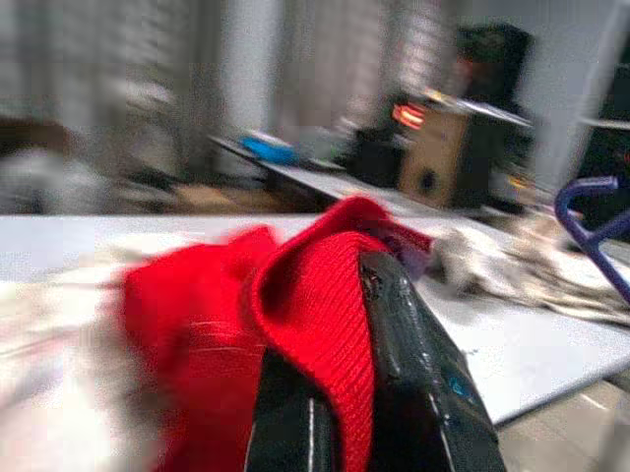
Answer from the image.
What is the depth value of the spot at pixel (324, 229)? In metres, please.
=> roughly 0.091 metres
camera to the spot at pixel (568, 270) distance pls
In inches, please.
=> roughly 28.4 inches
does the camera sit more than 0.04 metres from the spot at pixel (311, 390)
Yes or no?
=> yes
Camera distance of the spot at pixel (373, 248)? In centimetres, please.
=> roughly 8.4 centimetres
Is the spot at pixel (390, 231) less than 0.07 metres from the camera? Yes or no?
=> no
